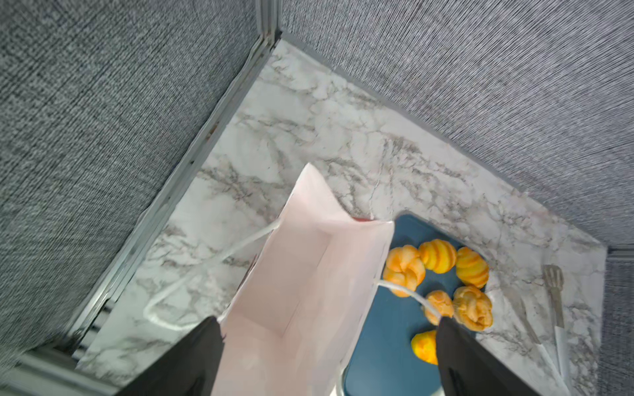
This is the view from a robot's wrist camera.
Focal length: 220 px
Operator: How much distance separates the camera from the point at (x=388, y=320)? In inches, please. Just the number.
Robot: 18
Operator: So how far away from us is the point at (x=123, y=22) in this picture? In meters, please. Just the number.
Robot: 0.26
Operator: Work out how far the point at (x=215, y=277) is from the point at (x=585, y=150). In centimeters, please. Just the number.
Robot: 84
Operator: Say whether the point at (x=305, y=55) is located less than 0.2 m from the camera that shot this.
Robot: no
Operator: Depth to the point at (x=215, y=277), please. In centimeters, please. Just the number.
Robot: 40
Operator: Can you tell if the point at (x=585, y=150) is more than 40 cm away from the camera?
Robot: yes
